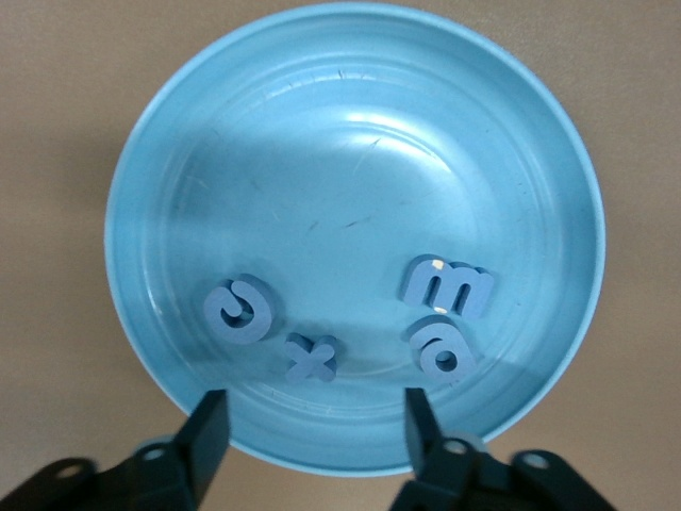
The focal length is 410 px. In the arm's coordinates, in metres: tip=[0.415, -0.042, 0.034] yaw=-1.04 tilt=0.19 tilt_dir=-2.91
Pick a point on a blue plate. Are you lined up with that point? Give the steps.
Blue plate: at (338, 143)
Where the gripper would land: (322, 364)
Error right in the picture ~ 0.008 m
Error up in the picture ~ 0.101 m
Picture right, in the arm's axes = (cos(yaw), sin(yaw)) = (cos(-1.04), sin(-1.04)) = (0.506, -0.862)
Picture up, in the arm's axes = (-sin(yaw), cos(yaw)) = (0.862, 0.506)
Move = error right * picture right + error up * picture up = 0.008 * (0.506, -0.862) + 0.101 * (0.862, 0.506) = (0.091, 0.044) m
New position = tip + move = (0.415, -0.042) + (0.091, 0.044) = (0.506, 0.002) m
Length of the move = sqrt(0.091**2 + 0.044**2) = 0.101 m
Lined up (within 0.02 m)? 0.101 >= 0.02, so no
